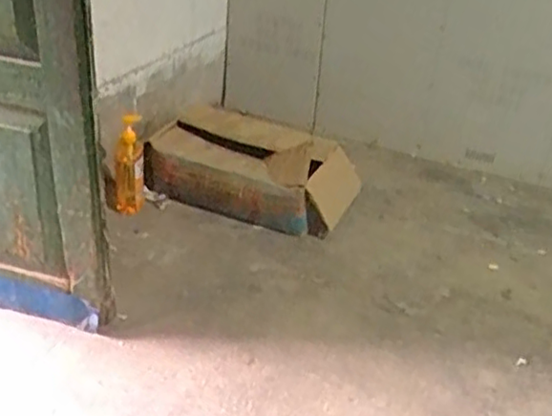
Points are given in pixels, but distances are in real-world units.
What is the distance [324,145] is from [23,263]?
841mm

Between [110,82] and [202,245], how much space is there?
51.0 centimetres

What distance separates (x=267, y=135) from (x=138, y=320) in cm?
70.5

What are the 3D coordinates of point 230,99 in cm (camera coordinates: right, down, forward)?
(-15.9, -37.8, 228.5)

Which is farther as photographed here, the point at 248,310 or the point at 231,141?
the point at 231,141

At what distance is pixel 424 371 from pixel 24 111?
0.940 meters

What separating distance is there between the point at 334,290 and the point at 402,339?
200 mm

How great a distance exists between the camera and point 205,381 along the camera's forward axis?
1.263 metres

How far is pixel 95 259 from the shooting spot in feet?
4.089

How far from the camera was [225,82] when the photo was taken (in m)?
2.264

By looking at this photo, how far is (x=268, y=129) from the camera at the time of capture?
6.299 ft

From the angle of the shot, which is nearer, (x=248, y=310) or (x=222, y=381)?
(x=222, y=381)

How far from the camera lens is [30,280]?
1.321 metres

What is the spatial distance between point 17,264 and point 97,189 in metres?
0.270

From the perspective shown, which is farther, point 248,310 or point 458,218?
point 458,218

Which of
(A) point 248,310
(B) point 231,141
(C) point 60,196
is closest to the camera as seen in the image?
(C) point 60,196

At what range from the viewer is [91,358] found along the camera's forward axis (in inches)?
50.87

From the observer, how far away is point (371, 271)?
62.35 inches

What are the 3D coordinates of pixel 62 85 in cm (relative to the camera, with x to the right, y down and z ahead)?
(-35.0, -20.1, 107.6)

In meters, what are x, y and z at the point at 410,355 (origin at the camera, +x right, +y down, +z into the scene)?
(0.292, 0.320, 1.414)

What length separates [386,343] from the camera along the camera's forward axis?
4.750 ft

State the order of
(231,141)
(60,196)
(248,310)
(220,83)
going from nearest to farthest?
(60,196), (248,310), (231,141), (220,83)

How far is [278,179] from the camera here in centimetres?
171.6
